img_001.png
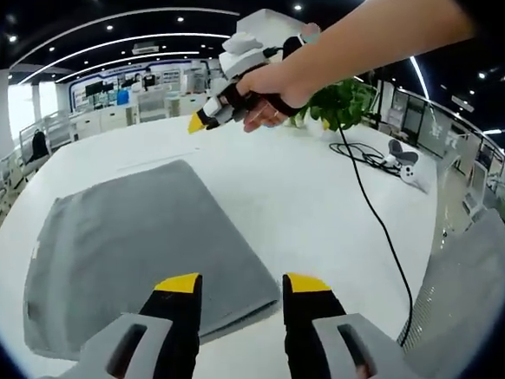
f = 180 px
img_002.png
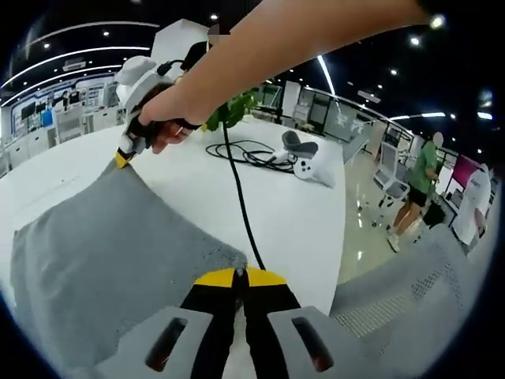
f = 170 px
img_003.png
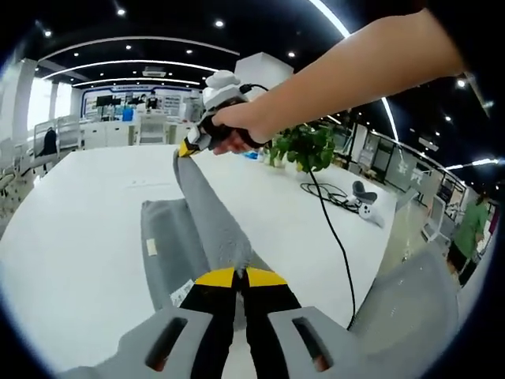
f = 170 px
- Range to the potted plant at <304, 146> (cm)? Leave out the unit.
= 73.8
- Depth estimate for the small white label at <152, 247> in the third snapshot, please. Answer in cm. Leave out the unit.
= 26.1
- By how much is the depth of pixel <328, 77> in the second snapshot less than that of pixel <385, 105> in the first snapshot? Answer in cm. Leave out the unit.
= 81.4
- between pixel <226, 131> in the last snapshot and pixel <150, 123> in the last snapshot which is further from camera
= pixel <150, 123> in the last snapshot
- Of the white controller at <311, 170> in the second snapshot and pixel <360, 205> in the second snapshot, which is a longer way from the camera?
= pixel <360, 205> in the second snapshot
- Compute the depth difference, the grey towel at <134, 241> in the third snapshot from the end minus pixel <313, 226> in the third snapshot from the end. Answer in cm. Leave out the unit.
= -6.4
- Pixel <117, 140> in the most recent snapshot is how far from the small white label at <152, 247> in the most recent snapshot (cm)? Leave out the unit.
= 258.7
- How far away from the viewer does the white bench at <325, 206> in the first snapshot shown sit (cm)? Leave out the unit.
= 32.3
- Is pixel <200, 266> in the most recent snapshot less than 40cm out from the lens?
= yes
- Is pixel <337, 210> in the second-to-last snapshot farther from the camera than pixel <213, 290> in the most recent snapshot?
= yes
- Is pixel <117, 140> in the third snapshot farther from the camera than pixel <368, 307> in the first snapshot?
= yes
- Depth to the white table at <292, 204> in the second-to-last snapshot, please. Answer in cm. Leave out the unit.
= 35.6
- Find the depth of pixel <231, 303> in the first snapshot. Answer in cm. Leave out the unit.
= 16.4
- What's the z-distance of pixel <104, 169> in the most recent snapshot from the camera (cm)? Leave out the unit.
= 48.5
